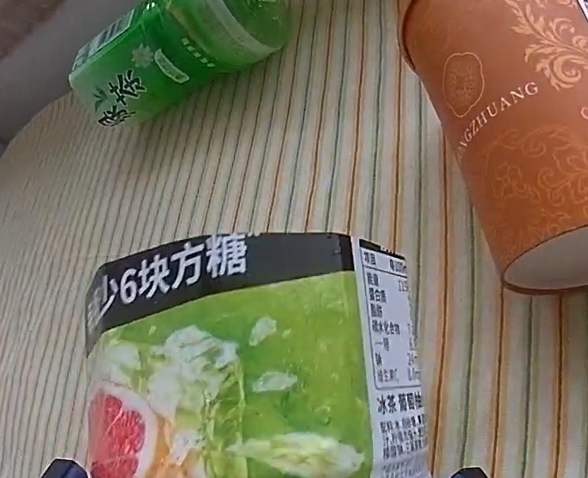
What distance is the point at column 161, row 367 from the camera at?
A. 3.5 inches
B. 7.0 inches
A. 3.5 inches
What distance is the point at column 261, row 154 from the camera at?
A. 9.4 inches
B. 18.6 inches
A. 9.4 inches
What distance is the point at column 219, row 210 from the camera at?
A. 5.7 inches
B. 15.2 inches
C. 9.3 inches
C. 9.3 inches
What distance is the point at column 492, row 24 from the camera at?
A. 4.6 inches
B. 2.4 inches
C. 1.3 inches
A. 4.6 inches
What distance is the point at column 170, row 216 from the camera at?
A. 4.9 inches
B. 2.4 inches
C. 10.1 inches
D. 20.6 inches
C. 10.1 inches
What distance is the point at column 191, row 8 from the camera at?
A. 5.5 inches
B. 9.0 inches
B. 9.0 inches
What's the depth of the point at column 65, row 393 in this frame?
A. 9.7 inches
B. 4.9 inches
A. 9.7 inches
